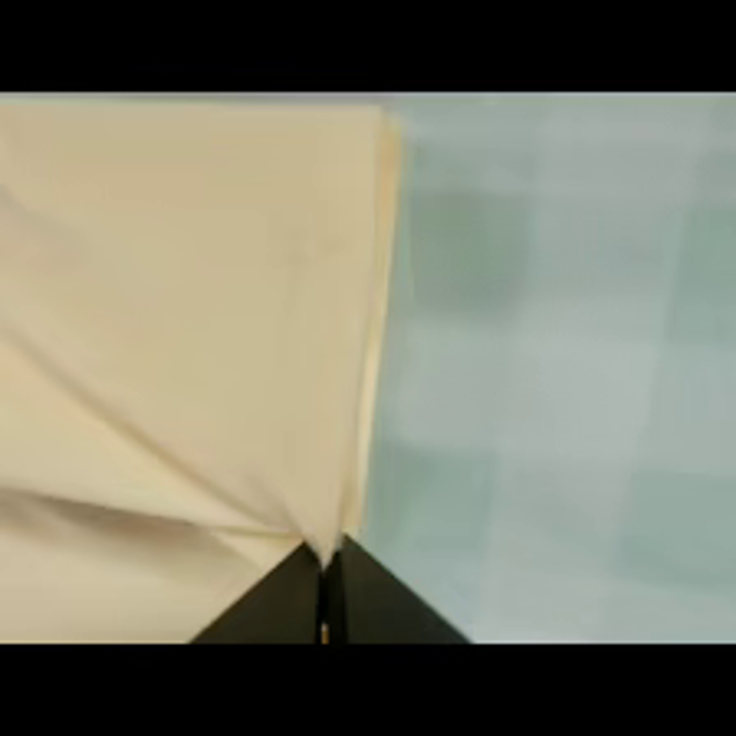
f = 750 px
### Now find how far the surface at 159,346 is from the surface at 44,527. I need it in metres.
0.081 metres

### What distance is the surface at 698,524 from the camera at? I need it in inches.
9.1 inches

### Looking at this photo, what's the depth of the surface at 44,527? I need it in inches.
10.3 inches

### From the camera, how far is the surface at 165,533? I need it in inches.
10.1 inches

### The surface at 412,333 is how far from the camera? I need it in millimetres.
223 millimetres

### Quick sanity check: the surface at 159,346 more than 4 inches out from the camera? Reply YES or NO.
YES

